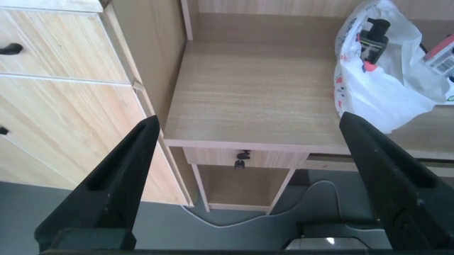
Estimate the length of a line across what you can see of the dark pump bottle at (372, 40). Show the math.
Physical span ≈ 5.9 cm
Endpoints: (360, 39), (387, 42)
Apparent span = sqrt((387 - 360)^2 + (42 - 39)^2) = 27 px
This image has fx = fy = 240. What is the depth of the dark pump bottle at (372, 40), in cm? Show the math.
Distance from the camera = focal length * physical span / apparent span = 240 * 5.9 / 27 = 52.4 cm
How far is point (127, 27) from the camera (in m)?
0.369
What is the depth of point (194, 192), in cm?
103.4
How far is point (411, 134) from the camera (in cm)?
50.1
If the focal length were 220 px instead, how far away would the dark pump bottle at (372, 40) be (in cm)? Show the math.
Distance from the camera = focal length * physical span / apparent span = 220 * 5.9 / 27 = 48.1 cm
